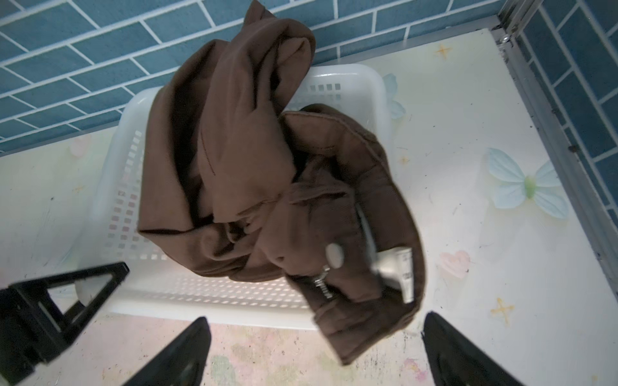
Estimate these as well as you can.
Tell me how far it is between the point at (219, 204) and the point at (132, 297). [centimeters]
Approx. 18 cm
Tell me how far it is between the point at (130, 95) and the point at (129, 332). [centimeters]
Approx. 41 cm
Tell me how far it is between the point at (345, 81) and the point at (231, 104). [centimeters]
Approx. 15 cm
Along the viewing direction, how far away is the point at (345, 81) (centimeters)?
Approx. 27 cm
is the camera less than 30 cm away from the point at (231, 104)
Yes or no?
Yes
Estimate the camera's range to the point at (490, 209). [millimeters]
Approx. 292 mm
